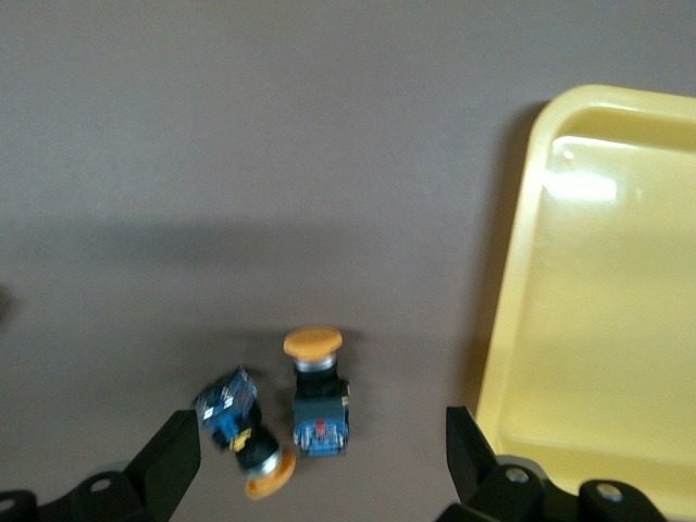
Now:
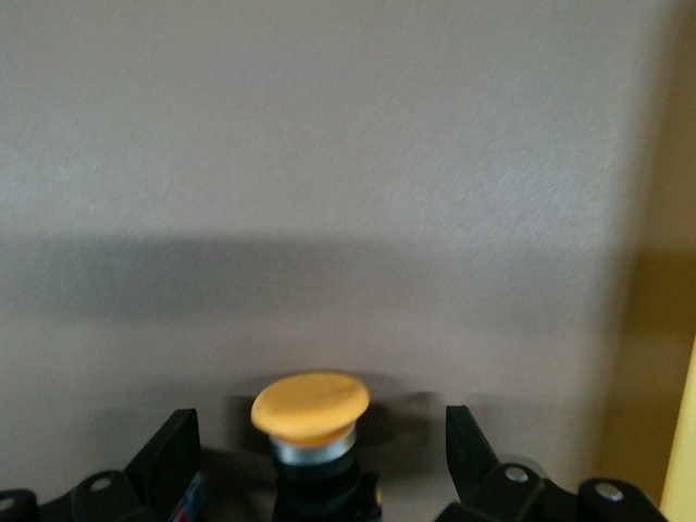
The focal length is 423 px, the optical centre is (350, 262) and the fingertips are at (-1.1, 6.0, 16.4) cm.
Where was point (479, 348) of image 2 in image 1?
[401, 307]
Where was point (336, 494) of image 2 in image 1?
[327, 385]
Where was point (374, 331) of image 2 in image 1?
[341, 292]
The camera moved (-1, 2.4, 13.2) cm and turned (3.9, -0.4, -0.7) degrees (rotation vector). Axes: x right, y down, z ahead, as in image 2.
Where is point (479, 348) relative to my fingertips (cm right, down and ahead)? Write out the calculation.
In image 1: (401, 307)
Lens distortion: small
Without the rotation = (401, 307) rotated by (-3.9, 0.4, 0.7) degrees = (404, 337)
Disparity in x = 404 - 479 = -75 px
Pixels from centre = 404 - 350 = 54 px
Depth = (focal length * move right - pixels from centre * move ahead) / disparity = (423 * (-1) - 54 * 13.2) / (-75) = (-423 - 712.8) / (-75) = -1135.8 / (-75) = 15.1 cm
Right of the camera = (x - centre x) * depth / focal length = (479 - 350) * 15.1 / 423 = 4.6 cm
Down from the camera = (y - centre y) * depth / focal length = (348 - 262) * 15.1 / 423 = 3.1 cm
Offset = (right, down, depth) - fingertips = (4.6, 3.1, 15.1) - (-1.1, 6.0, 16.4) = (5.7, -2.9, -1.3) cm
Would closing now pinch that exact spot? no
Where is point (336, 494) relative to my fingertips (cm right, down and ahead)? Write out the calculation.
In image 1: (327, 385)
Lens distortion: small
Without the rotation = (327, 385) rotated by (-3.9, 0.4, 0.7) degrees = (328, 417)
Disparity in y = 417 - 494 = -77 px
Pixels from centre = 417 - 262 = 155 px
Depth = (focal length * move down - pixels from centre * move ahead) / disparity = (423 * 2.4 - 155 * 13.2) / (-77) = (1015.2 - 2046) / (-77) = -1030.8 / (-77) = 13.4 cm
Right of the camera = (x - centre x) * depth / focal length = (336 - 350) * 13.4 / 423 = -0.4 cm
Down from the camera = (y - centre y) * depth / focal length = (494 - 262) * 13.4 / 423 = 7.3 cm
Offset = (right, down, depth) - fingertips = (-0.4, 7.3, 13.4) - (-1.1, 6.0, 16.4) = (0.7, 1.3, -3.0) cm
Would closing now pinch that exact spot? maybe
